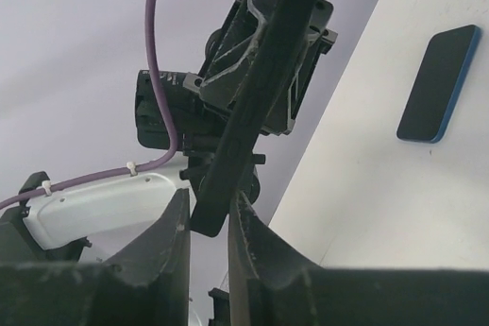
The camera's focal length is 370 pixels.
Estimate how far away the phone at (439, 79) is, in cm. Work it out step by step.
Actual size: about 14.6 cm
Opposite edges: (417, 141), (458, 27)
Size in pixels = sqrt((458 - 417)^2 + (141 - 27)^2) = 121 px
Depth = focal length * actual size / size in pixels = 370 * 14.6 / 121 = 44.6 cm
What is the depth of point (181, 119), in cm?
32.3
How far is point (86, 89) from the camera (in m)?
0.708
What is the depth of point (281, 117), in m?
0.228
